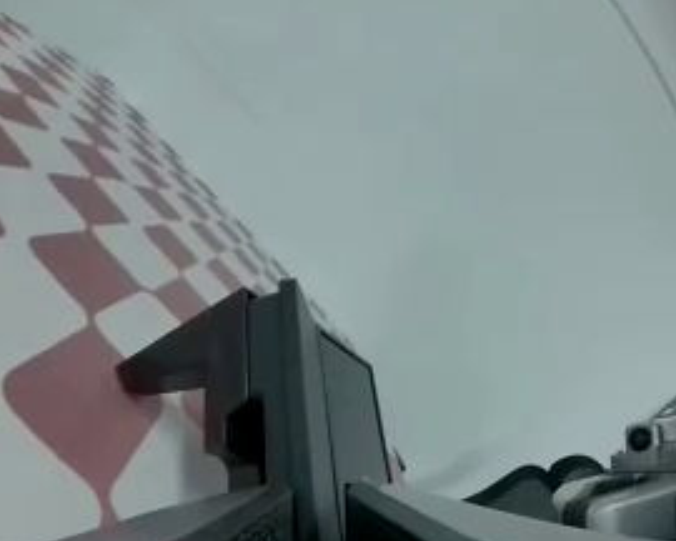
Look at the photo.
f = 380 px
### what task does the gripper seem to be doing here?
Unclear, maybe handling a dark angular object

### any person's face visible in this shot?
No, none visible

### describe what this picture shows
A dark angular object sits between dark gripper parts at the bottom, with a red and white checkered pattern on the left, a plain pale surface behind, and some grey and black hardware at the lower right.

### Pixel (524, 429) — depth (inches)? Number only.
44.9

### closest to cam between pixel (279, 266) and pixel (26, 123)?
pixel (26, 123)

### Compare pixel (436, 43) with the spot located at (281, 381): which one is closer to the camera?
spot located at (281, 381)

